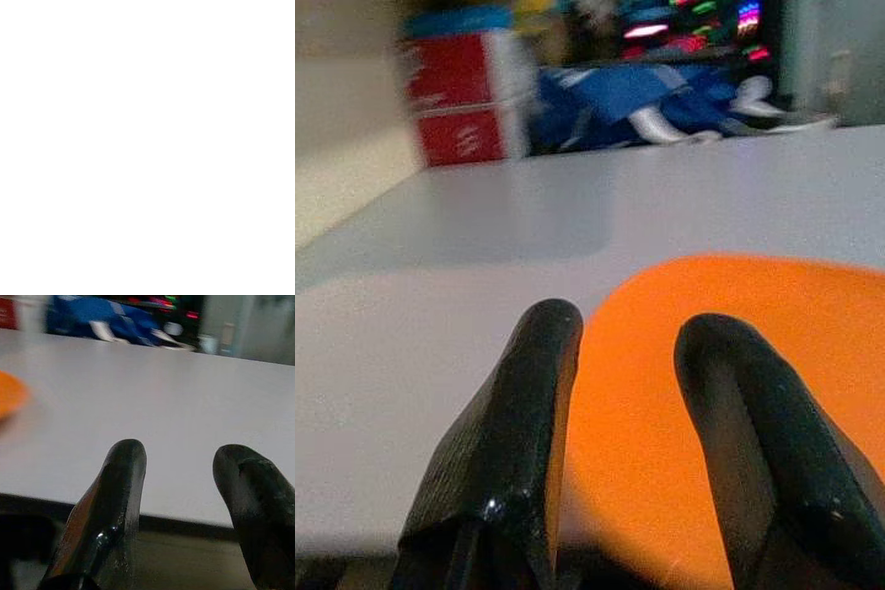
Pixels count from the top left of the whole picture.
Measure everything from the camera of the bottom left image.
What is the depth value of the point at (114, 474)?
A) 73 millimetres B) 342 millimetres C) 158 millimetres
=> A) 73 millimetres
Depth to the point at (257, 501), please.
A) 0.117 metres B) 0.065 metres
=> B) 0.065 metres
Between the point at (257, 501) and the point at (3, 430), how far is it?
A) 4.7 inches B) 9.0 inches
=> B) 9.0 inches
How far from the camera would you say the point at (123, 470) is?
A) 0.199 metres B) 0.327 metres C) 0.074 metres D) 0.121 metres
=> C) 0.074 metres
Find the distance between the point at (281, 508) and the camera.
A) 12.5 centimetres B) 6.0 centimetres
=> B) 6.0 centimetres
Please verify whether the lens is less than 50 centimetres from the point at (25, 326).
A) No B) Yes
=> A) No
